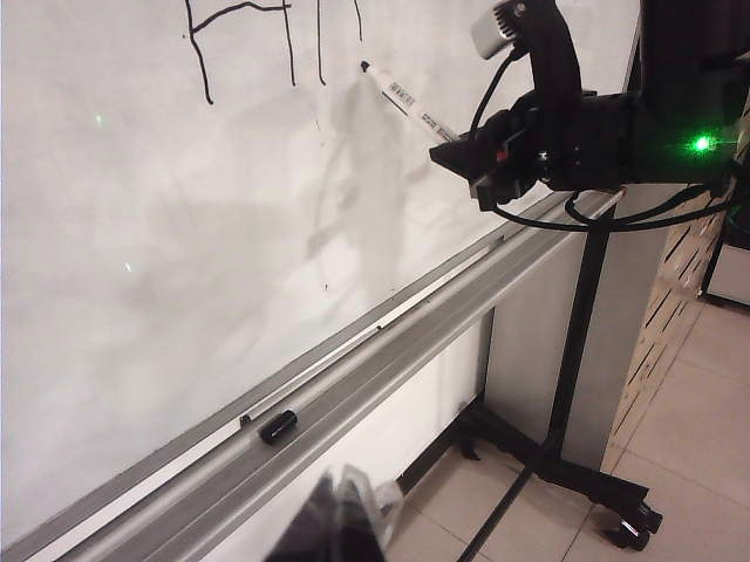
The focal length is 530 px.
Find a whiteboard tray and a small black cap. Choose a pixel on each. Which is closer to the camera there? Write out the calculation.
Whiteboard tray: pixel (386, 363), depth ≈ 55.5 cm
Small black cap: pixel (278, 425), depth ≈ 46.9 cm
Compare the depths: 46.9 < 55.5
Closer: small black cap
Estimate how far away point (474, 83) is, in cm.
57.4
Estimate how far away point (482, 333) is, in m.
1.587
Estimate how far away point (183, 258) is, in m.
0.363
